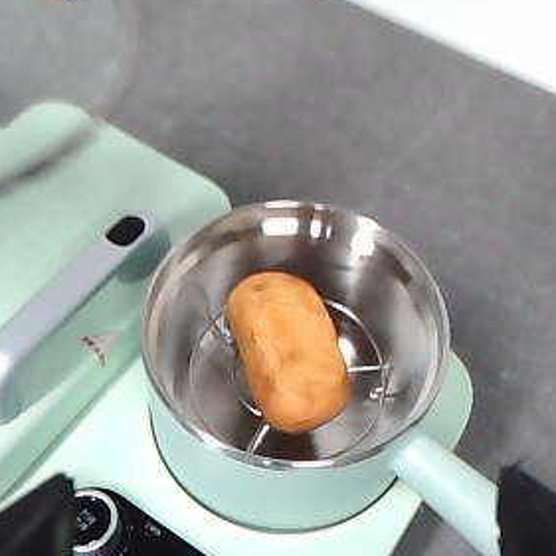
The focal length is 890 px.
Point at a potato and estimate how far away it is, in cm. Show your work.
Location: (278, 317)
Opposite edges: (265, 272), (314, 429)
Apparent size = sqrt((314 - 265)**2 + (429 - 272)**2) = 164 px
Real size ~ 8.8 cm
Distance = focal length * real size / apparent size = 890 * 8.8 / 164 = 47.8 cm
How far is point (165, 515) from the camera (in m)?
0.477
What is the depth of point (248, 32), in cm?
80.0
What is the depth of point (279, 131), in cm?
73.3
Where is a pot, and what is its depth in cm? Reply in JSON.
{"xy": [264, 477], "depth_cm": 41.7}
